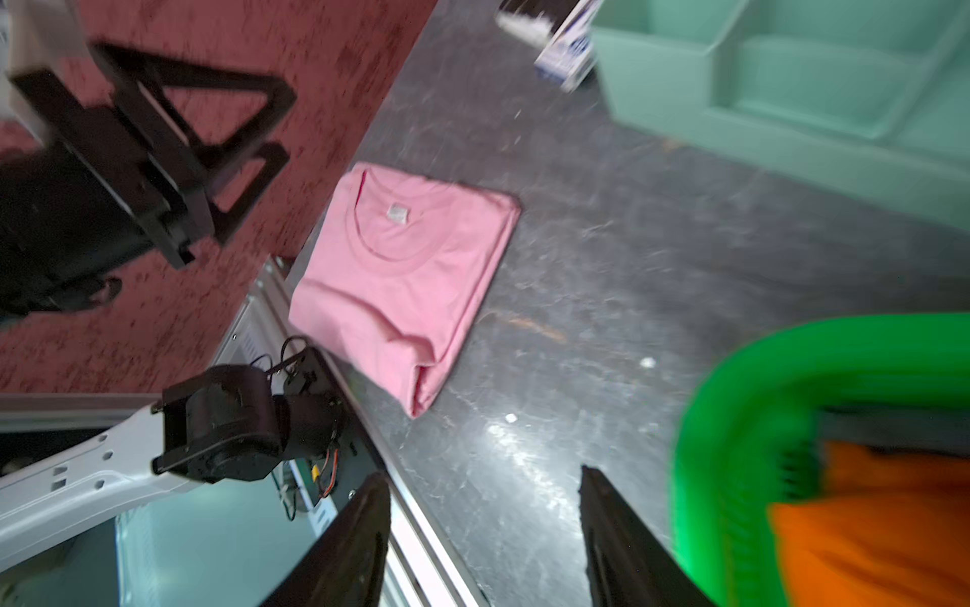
The approach-axis offset between the TCP and the pink t-shirt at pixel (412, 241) is 30 centimetres.
Along where the gripper points, the separation between its tips and the basket at pixel (722, 431) is 4 centimetres.
Compared with the fingertips, the pink t-shirt sits off to the side by 8 centimetres left.
